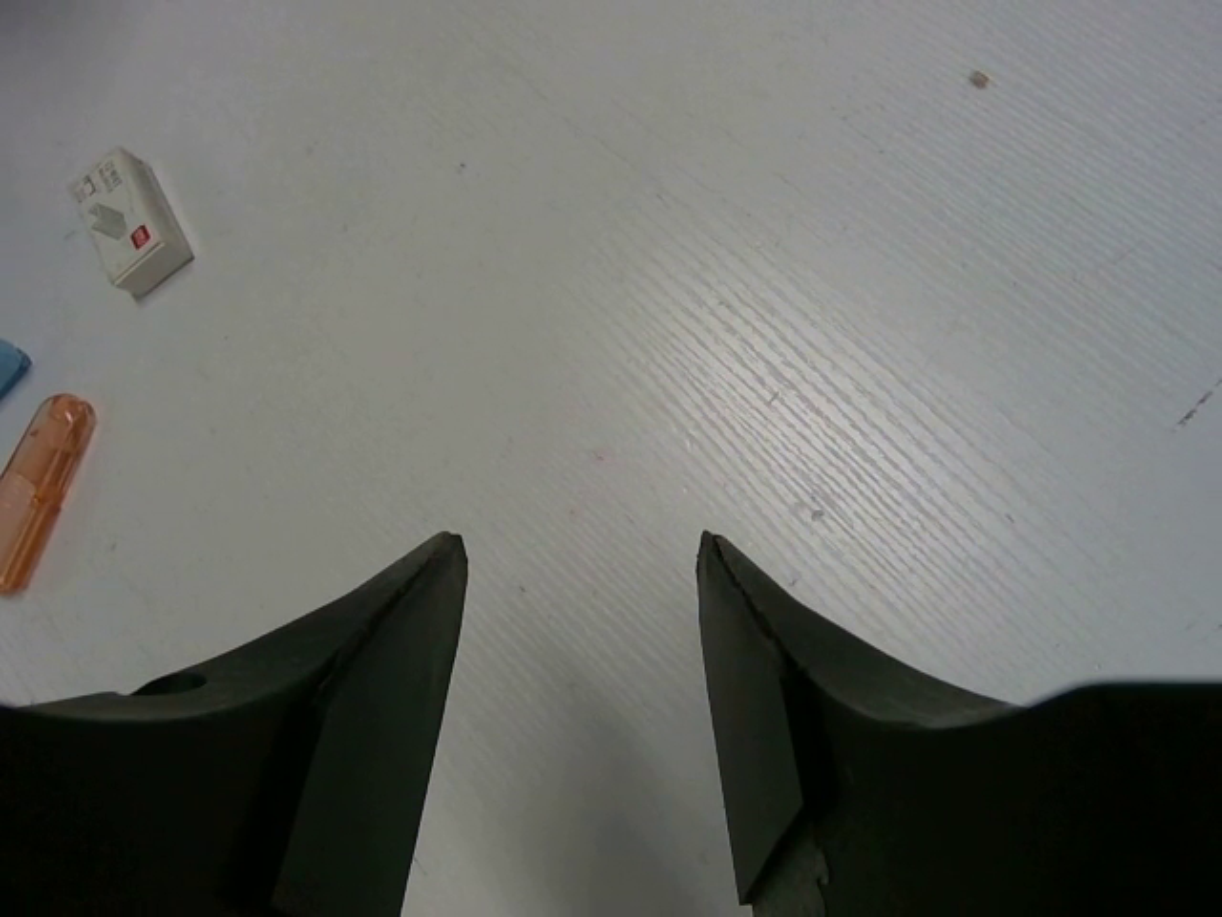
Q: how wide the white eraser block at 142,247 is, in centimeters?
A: About 3.3 cm across.
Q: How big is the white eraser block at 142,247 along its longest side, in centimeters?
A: It's 5.7 cm long.
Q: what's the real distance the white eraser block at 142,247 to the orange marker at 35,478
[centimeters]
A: approx 10.4 cm
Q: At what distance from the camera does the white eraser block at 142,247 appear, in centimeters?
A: About 30.1 cm.
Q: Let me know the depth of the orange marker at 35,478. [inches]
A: It's roughly 11.9 in from the lens.
